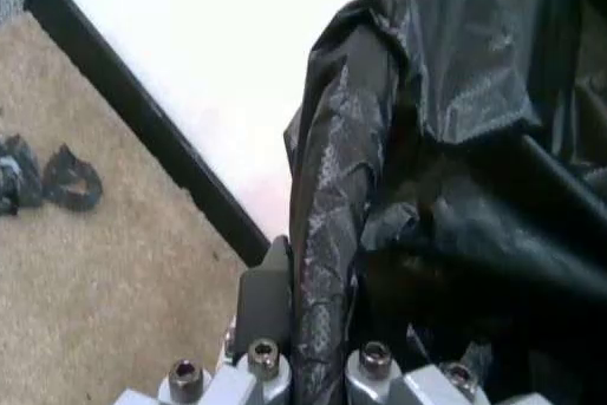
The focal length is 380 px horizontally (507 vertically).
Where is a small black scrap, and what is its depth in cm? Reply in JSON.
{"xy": [71, 178], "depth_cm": 44.0}
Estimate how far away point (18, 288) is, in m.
0.367
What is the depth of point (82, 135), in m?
0.471
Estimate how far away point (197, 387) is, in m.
0.090
